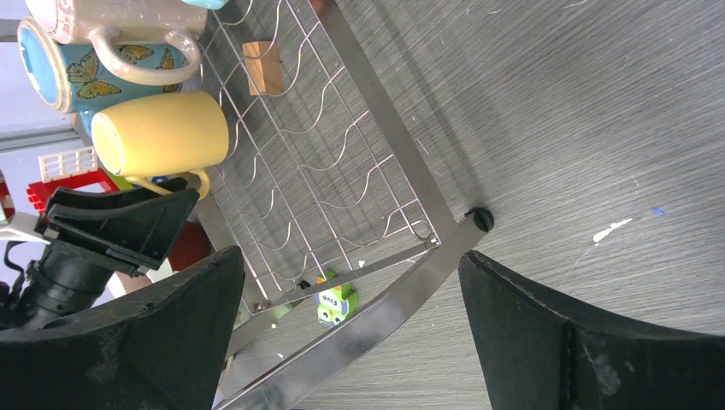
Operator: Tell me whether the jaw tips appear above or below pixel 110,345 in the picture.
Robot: above
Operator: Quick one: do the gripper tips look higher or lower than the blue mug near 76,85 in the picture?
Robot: lower
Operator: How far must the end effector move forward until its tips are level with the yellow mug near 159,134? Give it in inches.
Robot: 7.5 in
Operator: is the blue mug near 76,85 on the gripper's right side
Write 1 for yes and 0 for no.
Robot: 0
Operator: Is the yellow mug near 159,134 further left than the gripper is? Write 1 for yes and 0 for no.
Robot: 1
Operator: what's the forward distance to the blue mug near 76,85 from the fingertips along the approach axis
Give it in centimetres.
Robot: 21.7 cm
